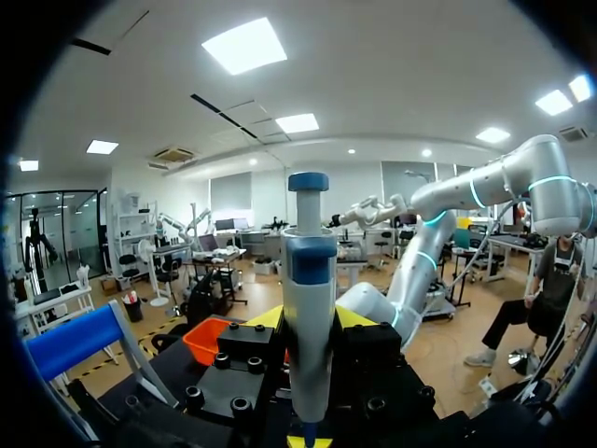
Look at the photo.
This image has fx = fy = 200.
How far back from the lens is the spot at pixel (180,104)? 1.64 metres
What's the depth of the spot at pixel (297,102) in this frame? 2.14 metres
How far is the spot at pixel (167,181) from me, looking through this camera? 4.31 metres
